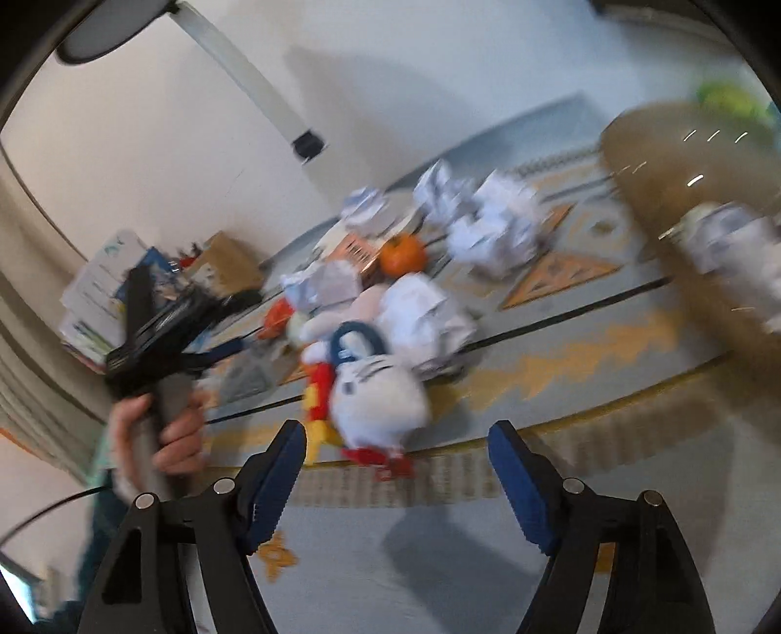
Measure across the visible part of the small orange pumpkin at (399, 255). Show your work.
Physical size ≈ 3.8 cm
Edge pixels: (378, 262), (425, 248)
Size in pixels = sqrt((425 - 378)^2 + (262 - 248)^2) = 49 px
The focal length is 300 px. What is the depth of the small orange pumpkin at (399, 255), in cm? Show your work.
Depth = focal length * physical size / size in pixels = 300 * 3.8 / 49 = 23.3 cm
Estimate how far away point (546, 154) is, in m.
0.26
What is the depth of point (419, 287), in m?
0.15
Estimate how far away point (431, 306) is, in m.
0.14
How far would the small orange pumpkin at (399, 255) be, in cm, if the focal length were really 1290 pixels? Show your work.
Depth = focal length * physical size / size in pixels = 1290 * 3.8 / 49 = 100.0 cm
